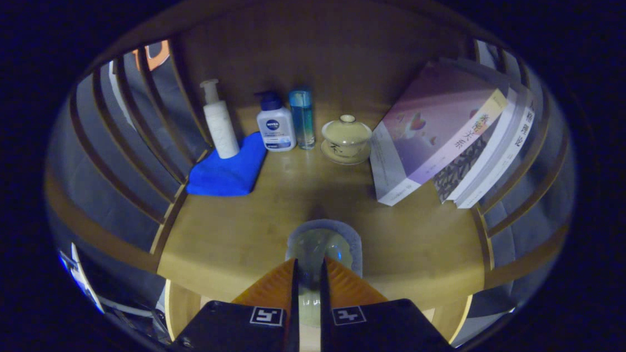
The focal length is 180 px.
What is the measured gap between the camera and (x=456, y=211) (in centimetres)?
22.5

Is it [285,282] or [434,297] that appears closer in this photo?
[285,282]

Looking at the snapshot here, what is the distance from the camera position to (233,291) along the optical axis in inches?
6.30

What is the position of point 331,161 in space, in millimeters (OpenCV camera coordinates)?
(32, -30, 319)

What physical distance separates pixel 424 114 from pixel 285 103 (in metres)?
0.229

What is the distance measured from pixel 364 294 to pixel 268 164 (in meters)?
0.287

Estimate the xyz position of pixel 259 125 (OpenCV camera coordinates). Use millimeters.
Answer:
(-93, -103, 295)

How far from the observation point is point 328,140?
0.281m

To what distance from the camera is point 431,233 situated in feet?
0.670

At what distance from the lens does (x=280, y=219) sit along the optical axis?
239 millimetres

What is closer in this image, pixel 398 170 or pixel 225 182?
pixel 398 170

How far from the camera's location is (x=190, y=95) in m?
0.253

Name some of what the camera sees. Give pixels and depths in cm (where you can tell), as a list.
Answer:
- clear jar (322, 246)
- lidded cup (347, 138): 26.8 cm
- blue cloth (225, 171): 28.1 cm

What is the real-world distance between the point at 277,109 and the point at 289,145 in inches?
3.43

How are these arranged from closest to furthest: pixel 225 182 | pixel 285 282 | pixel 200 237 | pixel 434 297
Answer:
pixel 285 282 → pixel 434 297 → pixel 200 237 → pixel 225 182

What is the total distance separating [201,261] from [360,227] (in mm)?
233

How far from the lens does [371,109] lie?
297mm

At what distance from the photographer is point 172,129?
23.1cm
